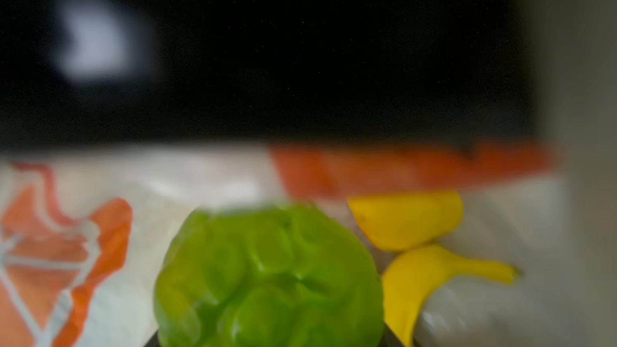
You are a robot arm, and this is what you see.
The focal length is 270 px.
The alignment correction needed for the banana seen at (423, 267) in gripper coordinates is 3.8 inches to the right and 1.7 inches down.
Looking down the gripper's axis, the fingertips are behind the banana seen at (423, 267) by 2.4 inches.
